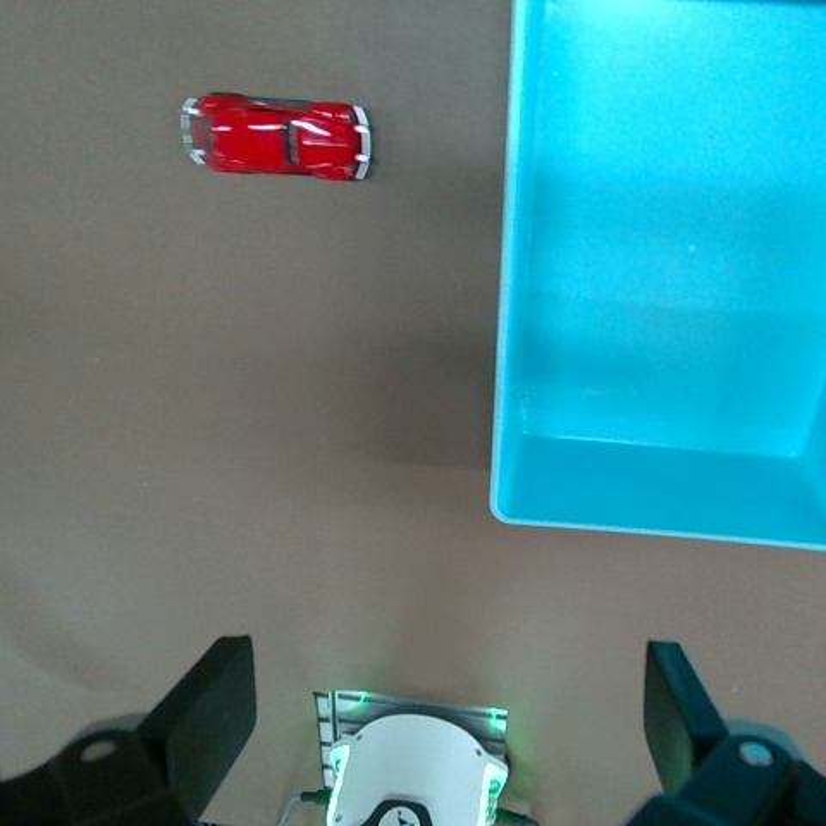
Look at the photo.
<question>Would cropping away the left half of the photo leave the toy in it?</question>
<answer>no</answer>
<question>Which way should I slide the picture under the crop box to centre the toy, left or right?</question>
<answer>right</answer>
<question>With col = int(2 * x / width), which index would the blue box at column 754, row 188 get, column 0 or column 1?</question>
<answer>column 1</answer>
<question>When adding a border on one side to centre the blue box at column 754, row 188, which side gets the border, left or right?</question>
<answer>right</answer>
